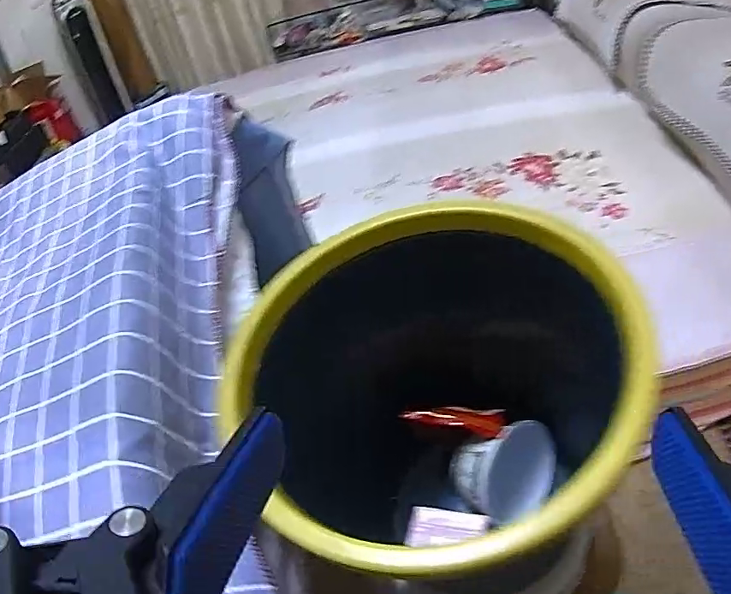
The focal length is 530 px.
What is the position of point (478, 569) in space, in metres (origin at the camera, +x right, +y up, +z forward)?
(0.041, -0.110, 0.187)

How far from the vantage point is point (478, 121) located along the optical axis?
1.408 m

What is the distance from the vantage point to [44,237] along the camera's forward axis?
0.397 metres

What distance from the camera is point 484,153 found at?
4.205ft

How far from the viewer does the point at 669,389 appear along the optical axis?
739 mm

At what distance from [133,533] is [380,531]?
34.1cm

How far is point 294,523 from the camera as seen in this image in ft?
0.724

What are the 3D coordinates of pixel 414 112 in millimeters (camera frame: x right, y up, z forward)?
(139, 567, 1552)

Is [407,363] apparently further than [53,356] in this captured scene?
Yes

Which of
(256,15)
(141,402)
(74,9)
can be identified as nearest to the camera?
(141,402)

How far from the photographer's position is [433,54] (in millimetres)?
1882

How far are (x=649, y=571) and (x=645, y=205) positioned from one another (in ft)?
2.382

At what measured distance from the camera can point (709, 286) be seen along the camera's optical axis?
2.559ft

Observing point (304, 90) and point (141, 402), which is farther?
point (304, 90)

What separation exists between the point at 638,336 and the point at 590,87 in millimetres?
1449

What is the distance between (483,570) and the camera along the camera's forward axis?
18.7 cm

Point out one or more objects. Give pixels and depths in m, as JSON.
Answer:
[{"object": "checked tabletop", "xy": [70, 264], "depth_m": 0.348}, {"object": "pink carton", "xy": [442, 525], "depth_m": 0.326}, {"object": "red wrapper", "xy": [451, 419], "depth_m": 0.396}, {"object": "white cup", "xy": [511, 469], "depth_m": 0.378}, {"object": "yellow-rimmed bin", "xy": [301, 306], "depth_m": 0.342}]

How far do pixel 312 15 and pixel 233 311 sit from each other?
2.463 m
